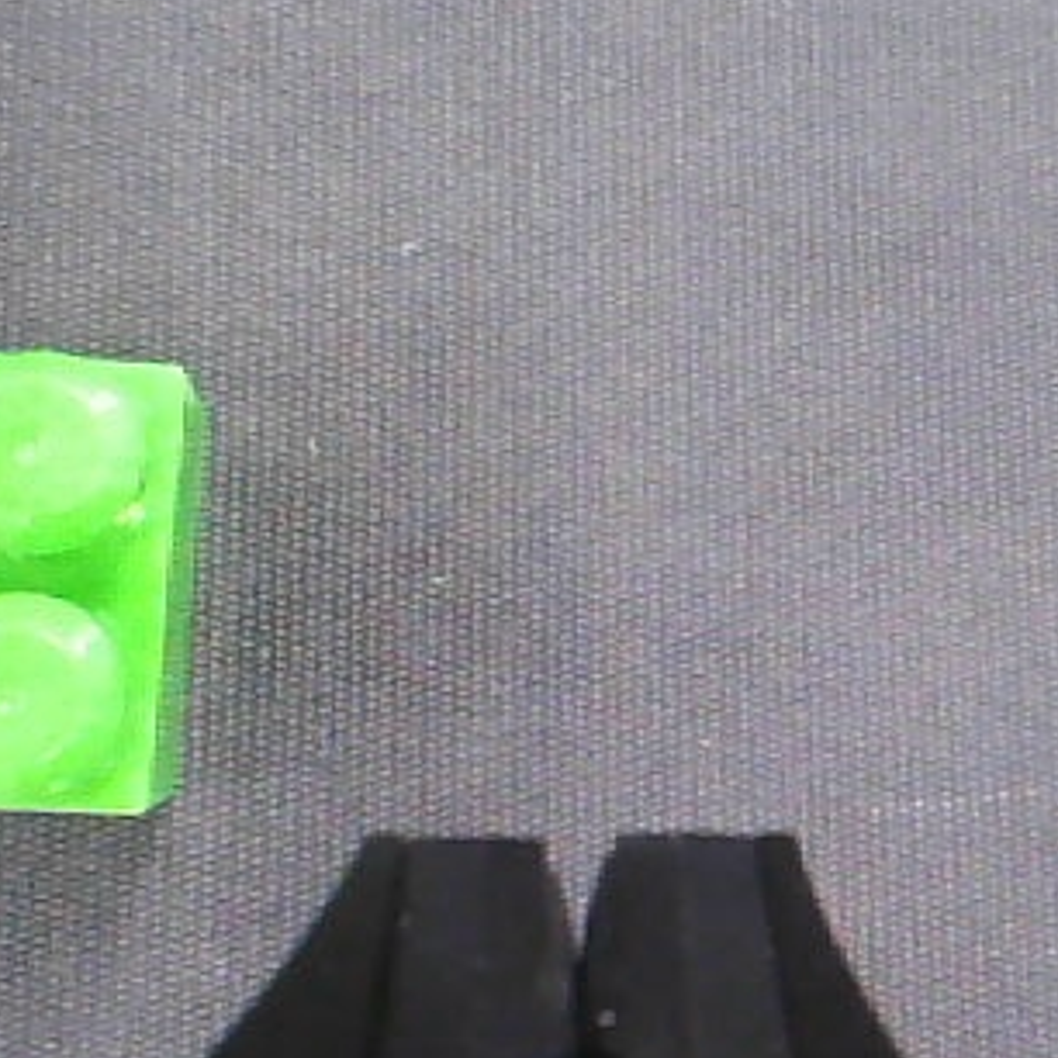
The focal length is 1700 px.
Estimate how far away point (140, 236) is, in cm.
27.0
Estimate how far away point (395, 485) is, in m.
0.268
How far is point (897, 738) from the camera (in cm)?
27.1
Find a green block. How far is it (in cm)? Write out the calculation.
Location: (46, 703)
Endpoints: (38, 806), (74, 358)
Span in pixels = √((74 − 38)² + (806 − 358)²) = 449 px
True span ≈ 5.8 cm
Distance from the camera = focal length × true span / span in pixels = 1700 × 5.8 / 449 = 22.0 cm
